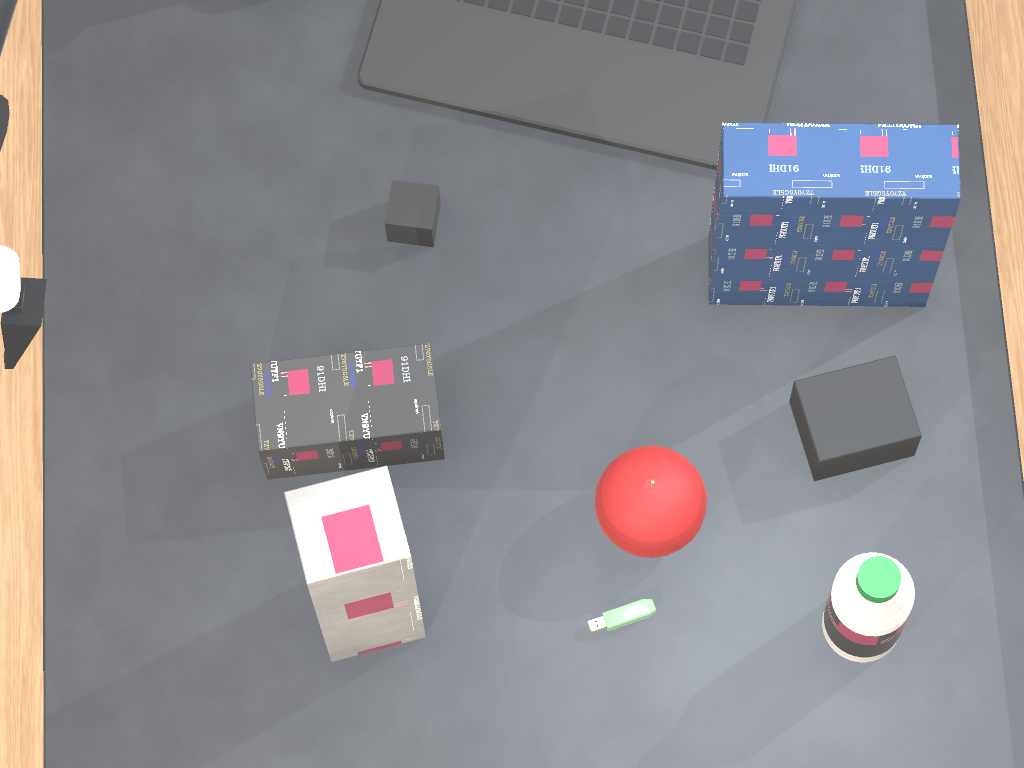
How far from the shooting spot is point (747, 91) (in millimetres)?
2231

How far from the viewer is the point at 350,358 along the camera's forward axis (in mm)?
2102

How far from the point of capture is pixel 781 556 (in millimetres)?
2119

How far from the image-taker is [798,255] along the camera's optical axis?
6.853 ft

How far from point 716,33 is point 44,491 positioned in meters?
0.626

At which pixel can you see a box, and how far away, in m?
[356, 562], 1.901 m

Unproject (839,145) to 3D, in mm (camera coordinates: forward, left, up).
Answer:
(2000, -227, 165)

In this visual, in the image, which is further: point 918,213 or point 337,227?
point 337,227

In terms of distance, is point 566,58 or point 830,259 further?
point 566,58

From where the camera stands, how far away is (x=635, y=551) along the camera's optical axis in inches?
81.86

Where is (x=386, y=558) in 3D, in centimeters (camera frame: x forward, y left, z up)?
(190.2, 8.3, -11.5)

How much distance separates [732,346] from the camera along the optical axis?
2.175 metres

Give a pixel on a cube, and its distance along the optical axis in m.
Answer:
[412, 213], 2.176 m

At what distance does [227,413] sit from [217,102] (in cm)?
25.7

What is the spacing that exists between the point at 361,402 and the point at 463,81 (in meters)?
0.298

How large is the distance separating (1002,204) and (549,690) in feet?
4.179

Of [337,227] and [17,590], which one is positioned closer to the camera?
[337,227]

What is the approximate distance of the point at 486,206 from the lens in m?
2.216

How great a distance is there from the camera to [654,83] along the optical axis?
7.333ft
